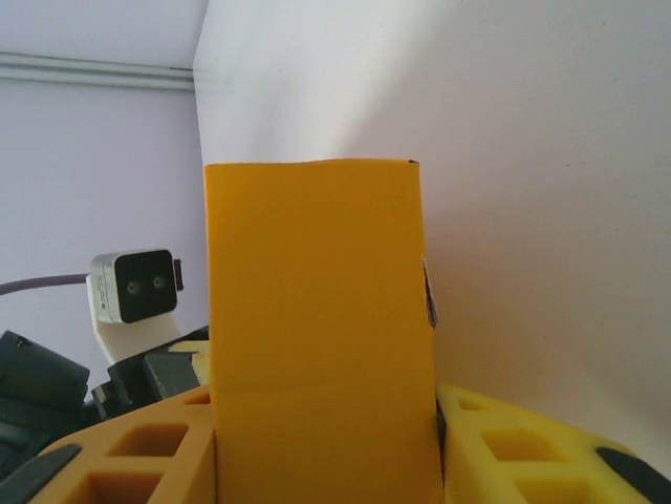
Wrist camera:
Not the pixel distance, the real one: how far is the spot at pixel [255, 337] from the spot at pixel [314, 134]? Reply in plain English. Roughly 0.189 m.
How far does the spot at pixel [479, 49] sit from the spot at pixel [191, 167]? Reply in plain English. Estimated: 0.628 m.
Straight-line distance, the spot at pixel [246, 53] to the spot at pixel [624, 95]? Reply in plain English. Just about 0.338 m.
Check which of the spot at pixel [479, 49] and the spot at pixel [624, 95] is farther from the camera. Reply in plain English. The spot at pixel [479, 49], I'd say.
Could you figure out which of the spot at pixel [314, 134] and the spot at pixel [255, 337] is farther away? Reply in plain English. I'd go with the spot at pixel [314, 134].
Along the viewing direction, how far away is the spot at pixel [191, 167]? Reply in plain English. It's roughly 0.677 m from the lens.
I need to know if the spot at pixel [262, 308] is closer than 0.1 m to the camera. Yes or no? Yes
